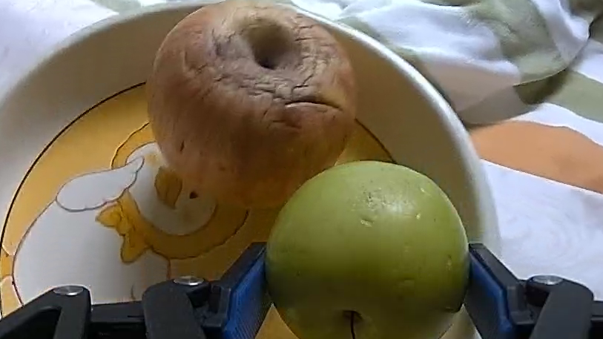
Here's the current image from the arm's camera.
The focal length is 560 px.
**Question:** If every pixel's y were replaced by height minus y, which side would the white bowl @ x=102, y=61 land on, right or left? Format: JSON
**Answer:** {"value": "left"}

**Question:** From the camera's view, which side of the green apple @ x=366, y=251 should I push, left or right, to slide it away from the wrinkled brown apple @ x=251, y=91? Format: JSON
**Answer:** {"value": "left"}

**Question:** If your gaze crosses the photo side to side and lands on the wrinkled brown apple @ x=251, y=91 later than the green apple @ x=366, y=251, which edge is it heading toward, left or right? Format: JSON
**Answer:** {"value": "left"}

